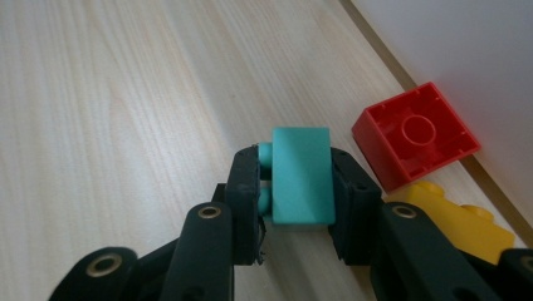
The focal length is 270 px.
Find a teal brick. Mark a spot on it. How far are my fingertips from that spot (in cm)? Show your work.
Where the fingertips would meet: at (287, 166), depth ≈ 11.2 cm
Teal brick: at (303, 188), depth ≈ 8.3 cm
Ahead = object depth − fingertip depth = 8.3 − 11.2 = -2.9 cm
Right of the fingertips ≈ 0.3 cm
Down from the fingertips ≈ 0.5 cm
Distance = √(ahead² + right² + down²) = √((-2.9)² + 0.3² + 0.5²) = 3.0 cm
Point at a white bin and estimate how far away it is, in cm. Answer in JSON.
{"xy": [464, 57], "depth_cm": 9.3}
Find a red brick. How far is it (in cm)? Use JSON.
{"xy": [415, 133], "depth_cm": 10.7}
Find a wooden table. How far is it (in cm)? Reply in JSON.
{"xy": [126, 107], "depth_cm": 13.1}
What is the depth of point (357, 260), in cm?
7.6
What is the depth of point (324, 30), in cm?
14.7
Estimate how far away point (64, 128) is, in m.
0.127
